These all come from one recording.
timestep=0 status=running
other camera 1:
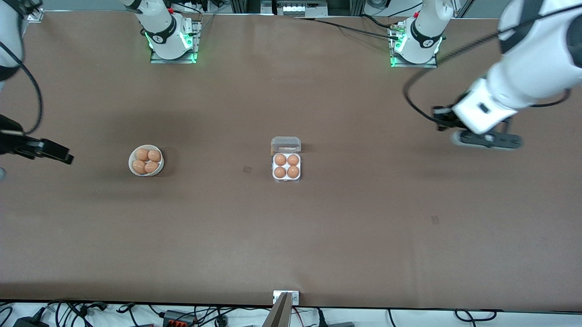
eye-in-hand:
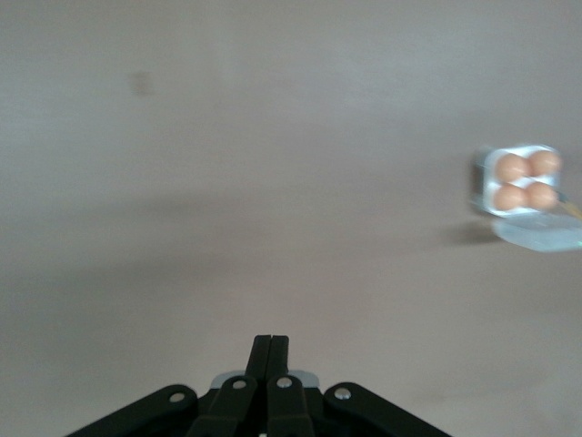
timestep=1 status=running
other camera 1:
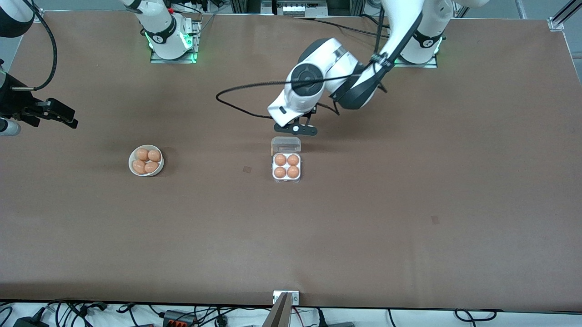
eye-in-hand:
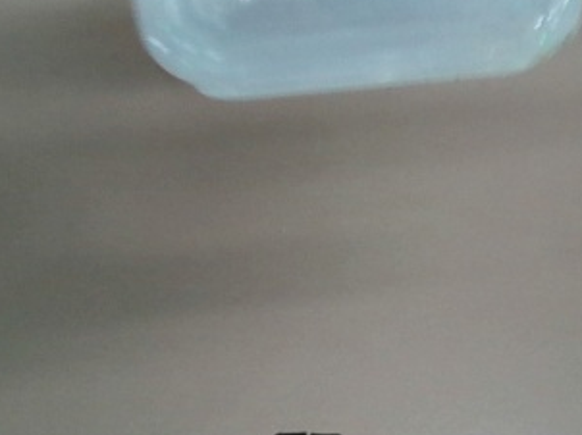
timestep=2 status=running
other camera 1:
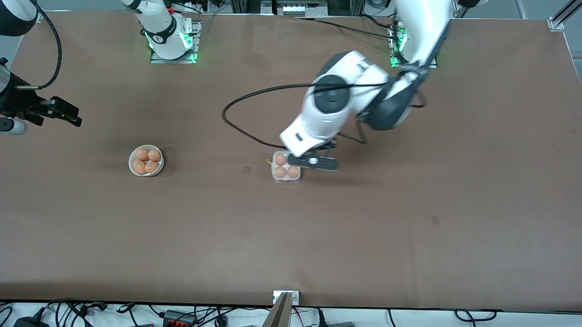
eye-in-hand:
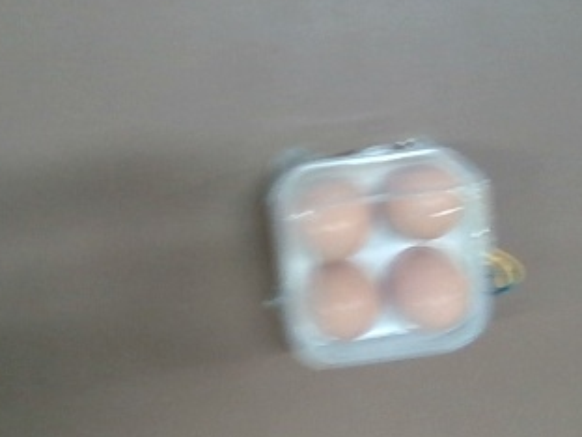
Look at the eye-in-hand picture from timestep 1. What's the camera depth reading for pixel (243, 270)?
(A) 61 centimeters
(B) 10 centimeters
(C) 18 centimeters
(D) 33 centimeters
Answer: D
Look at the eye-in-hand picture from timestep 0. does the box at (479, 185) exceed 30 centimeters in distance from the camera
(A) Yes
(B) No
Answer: A
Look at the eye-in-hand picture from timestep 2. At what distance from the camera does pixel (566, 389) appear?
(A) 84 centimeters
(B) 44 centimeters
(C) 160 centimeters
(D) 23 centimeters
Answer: B
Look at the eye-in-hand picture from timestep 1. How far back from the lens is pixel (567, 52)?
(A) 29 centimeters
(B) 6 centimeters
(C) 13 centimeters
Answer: A
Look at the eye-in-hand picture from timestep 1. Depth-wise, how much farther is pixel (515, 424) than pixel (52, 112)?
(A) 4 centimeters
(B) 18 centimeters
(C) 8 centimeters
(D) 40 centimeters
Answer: C
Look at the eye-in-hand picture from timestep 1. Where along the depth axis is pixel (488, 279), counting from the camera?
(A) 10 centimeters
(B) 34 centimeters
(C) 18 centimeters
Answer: B
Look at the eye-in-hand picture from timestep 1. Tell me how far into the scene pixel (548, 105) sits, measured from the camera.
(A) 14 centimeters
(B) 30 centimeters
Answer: B
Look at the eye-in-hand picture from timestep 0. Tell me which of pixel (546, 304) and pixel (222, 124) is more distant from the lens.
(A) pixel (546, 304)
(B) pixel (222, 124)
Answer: A
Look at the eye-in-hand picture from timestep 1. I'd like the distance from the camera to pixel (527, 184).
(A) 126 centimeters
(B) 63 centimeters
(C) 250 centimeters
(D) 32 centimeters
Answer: D
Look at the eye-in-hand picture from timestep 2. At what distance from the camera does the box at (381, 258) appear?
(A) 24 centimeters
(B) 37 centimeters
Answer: B
